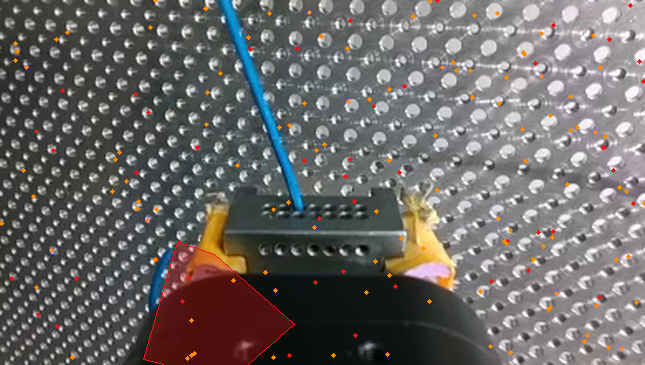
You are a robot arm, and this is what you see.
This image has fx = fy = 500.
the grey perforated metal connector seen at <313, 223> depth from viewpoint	12.0 centimetres
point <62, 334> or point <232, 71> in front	point <232, 71>
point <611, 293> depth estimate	31.9 centimetres
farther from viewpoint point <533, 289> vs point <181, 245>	point <181, 245>
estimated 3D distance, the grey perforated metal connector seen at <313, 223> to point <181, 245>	32.2 centimetres
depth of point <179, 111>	37.5 centimetres
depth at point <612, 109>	28.8 centimetres
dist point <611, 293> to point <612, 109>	11.8 centimetres
